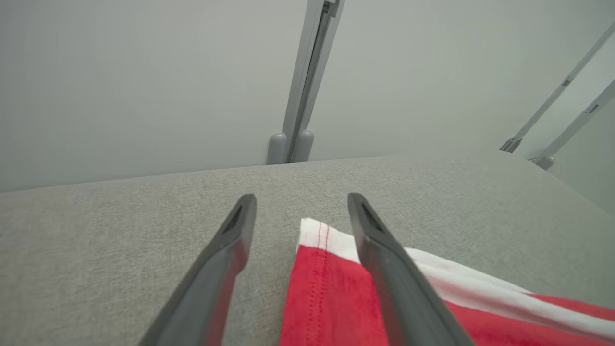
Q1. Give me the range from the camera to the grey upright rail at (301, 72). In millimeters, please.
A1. 460 mm.

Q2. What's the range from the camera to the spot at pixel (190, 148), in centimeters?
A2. I'd estimate 46.1 cm.

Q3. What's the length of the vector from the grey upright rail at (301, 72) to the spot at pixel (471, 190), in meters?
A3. Straight line: 0.360 m.

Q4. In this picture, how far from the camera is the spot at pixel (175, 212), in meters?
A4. The camera is 0.159 m from the spot at pixel (175, 212).

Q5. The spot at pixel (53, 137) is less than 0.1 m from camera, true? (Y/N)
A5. N

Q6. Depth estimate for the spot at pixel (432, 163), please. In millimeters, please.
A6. It's about 338 mm away.

